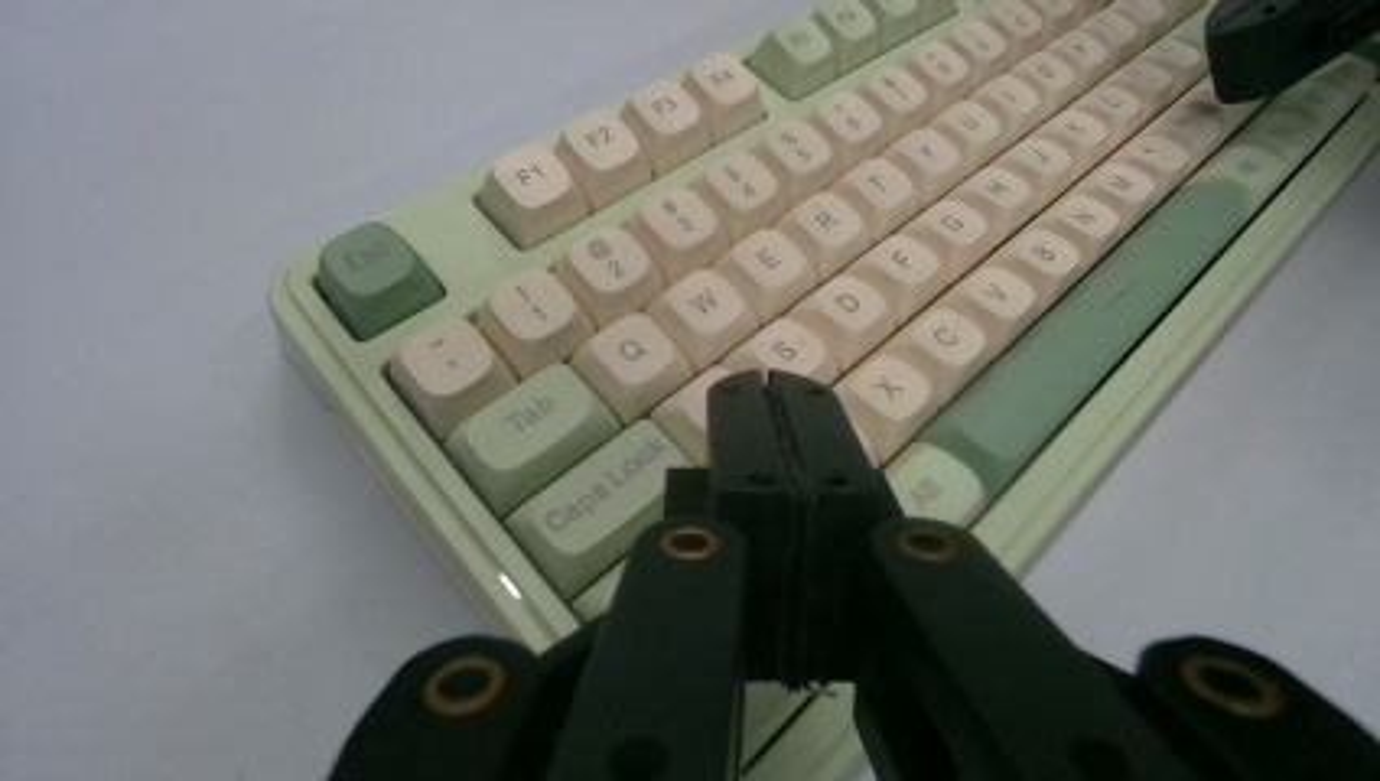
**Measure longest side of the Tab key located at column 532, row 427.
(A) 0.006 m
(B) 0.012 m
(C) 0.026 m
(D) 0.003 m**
(C)

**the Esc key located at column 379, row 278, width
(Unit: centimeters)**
1.9 cm

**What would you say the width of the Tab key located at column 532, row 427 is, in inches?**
0.7 in

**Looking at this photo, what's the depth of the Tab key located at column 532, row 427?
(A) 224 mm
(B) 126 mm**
(B)

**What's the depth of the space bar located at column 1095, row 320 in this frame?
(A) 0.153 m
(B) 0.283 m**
(A)

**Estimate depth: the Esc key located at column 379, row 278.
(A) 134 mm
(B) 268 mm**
(A)

